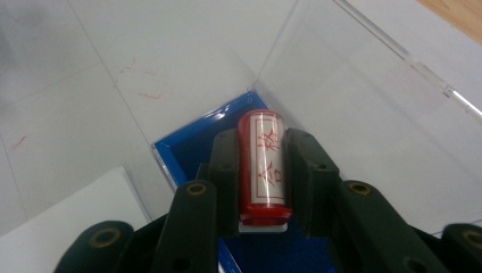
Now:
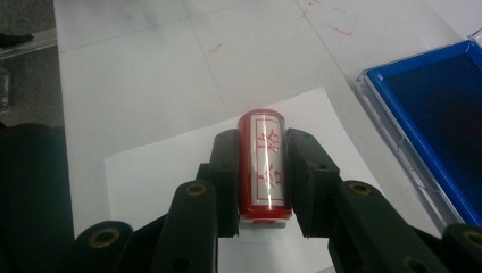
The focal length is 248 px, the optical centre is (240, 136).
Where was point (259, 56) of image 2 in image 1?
[66, 141]
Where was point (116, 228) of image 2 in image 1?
on the gripper
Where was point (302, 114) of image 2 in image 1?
[103, 198]
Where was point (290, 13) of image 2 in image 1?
[101, 86]
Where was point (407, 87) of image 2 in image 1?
[192, 152]
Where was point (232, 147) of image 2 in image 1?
on the gripper
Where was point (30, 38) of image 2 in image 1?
out of view
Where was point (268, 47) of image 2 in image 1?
[76, 129]
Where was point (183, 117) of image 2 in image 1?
out of view
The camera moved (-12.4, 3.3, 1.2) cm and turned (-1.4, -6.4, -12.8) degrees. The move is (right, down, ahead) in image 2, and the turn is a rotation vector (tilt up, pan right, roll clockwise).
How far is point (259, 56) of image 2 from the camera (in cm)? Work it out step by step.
Same point in image 1: (66, 141)
Lens distortion: small
With the camera's turn undone = (66, 141) rotated by (1.4, 6.4, 12.8) degrees = (108, 102)
Disparity in x = 108 − 259 = -151 px
Pixels from centre = 108 − 240 = -132 px
Depth = (focal length × move right − pixels from centre × move ahead) / disparity = (248 × (-12.4) − (-132) × 1.2) / (-151) = (-3075.2 − (-158.4)) / (-151) = -2916.8 / (-151) = 19.3 cm
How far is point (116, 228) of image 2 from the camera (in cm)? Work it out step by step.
Same point in image 1: it moves with the camera, so can't triangulate
Estimated depth ≈ 6.0 cm
